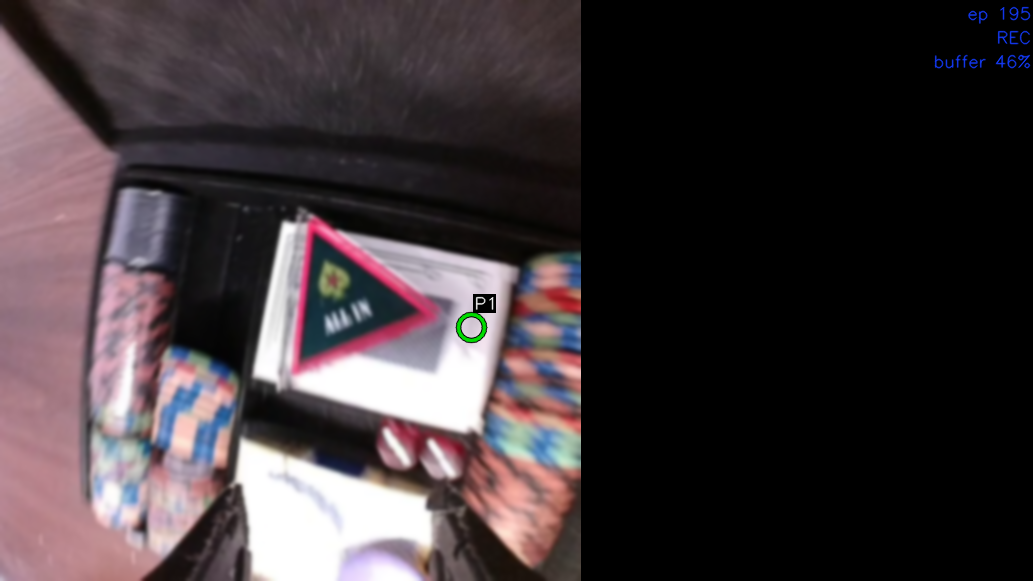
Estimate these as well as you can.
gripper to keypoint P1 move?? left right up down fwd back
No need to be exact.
5 cm to the right; 2 cm up; 6 cm forward
